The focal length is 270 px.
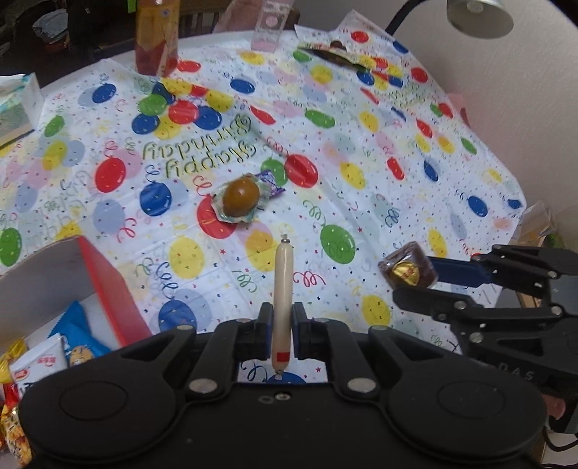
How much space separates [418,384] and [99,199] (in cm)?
32.4

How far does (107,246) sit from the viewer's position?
23.7cm

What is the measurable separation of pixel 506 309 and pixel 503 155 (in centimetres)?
74.8

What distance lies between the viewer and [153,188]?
27.5 centimetres

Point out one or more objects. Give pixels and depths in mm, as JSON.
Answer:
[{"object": "brown egg", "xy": [240, 197], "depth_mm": 276}, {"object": "long thin sausage stick", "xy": [280, 288], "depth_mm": 152}, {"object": "small purple candy", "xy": [268, 180], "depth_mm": 315}]

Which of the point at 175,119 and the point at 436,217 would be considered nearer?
the point at 175,119

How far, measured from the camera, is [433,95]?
50.9 cm

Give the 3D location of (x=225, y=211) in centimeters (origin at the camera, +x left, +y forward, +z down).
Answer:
(6.2, 28.2, -3.6)

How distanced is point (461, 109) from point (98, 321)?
90.4 cm

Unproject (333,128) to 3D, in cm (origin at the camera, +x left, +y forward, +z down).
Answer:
(-7.9, 39.1, -18.4)

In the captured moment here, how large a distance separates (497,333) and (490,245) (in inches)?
16.24

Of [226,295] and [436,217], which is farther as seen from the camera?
[436,217]

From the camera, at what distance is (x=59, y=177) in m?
0.24

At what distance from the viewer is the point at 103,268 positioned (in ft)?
0.53

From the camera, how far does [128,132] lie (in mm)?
289

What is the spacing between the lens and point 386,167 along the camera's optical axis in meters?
0.40

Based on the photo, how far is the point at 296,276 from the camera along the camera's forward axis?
0.948 ft

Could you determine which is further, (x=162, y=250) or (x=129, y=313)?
(x=162, y=250)
